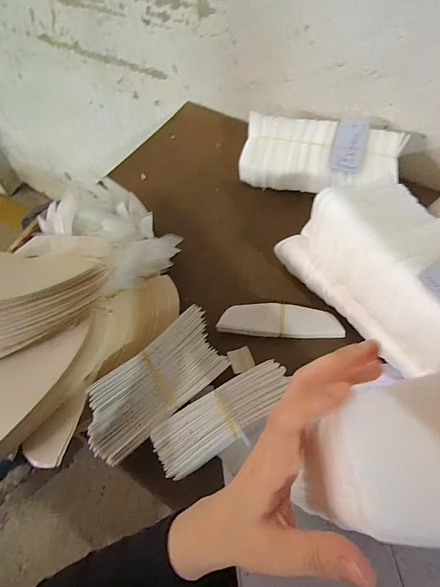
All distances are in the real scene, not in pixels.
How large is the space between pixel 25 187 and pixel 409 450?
1735 millimetres

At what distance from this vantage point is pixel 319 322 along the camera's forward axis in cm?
50.2

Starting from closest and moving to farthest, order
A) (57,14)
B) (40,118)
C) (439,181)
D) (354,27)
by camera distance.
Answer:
(354,27)
(439,181)
(57,14)
(40,118)

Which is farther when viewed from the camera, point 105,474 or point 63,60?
point 105,474

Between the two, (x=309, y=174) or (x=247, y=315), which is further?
(x=309, y=174)

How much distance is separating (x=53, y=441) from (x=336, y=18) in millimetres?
742

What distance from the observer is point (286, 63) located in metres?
0.64

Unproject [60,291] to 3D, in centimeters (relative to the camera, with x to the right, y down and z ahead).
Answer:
(-18.3, -0.2, 39.2)

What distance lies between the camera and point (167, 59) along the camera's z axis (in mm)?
752

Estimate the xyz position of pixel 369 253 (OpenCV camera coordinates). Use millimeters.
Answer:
(162, -43, 371)

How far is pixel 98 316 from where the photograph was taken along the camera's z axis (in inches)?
17.30

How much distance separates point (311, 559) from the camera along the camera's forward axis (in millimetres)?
178

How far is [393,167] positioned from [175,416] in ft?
1.77

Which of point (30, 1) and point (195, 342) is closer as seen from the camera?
point (195, 342)

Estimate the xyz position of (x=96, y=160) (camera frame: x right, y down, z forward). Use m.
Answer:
(-0.429, -0.465, 1.195)

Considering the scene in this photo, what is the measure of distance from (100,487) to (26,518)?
0.20m

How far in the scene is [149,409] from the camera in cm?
41.5

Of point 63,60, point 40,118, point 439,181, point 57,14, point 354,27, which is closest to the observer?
point 354,27

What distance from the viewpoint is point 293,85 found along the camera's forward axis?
66.4cm

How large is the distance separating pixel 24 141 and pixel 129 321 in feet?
4.07

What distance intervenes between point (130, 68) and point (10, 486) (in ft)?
3.85

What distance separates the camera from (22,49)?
0.93 metres

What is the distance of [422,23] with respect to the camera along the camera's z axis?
0.50m
